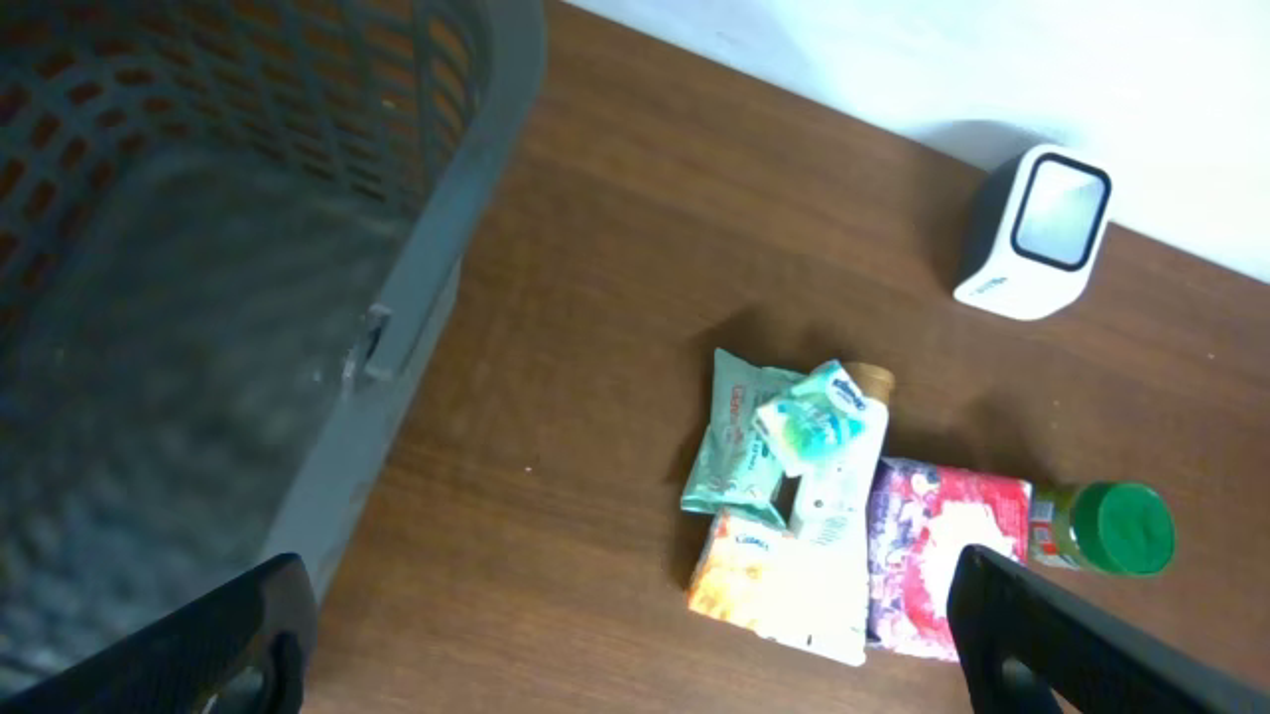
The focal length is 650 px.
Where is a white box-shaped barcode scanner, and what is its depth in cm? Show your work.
Position in the image: (1038, 219)
Edge pixels: (1008, 316), (1060, 148)
Apparent size = sqrt((1060 - 1008)^2 + (316 - 148)^2) = 176 px
Actual size: about 14.2 cm
Depth = focal length * actual size / apparent size = 650 * 14.2 / 176 = 52.4 cm
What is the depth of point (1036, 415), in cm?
56.3
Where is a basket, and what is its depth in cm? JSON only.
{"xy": [258, 141], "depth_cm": 42.3}
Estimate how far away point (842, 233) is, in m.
0.564
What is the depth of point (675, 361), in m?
0.508
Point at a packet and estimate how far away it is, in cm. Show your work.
Position in the image: (739, 473)
Edge pixels: (733, 506), (757, 368)
Apparent size = sqrt((757 - 733)^2 + (506 - 368)^2) = 140 px
Actual size: about 10.7 cm
Depth = focal length * actual size / apparent size = 650 * 10.7 / 140 = 49.7 cm
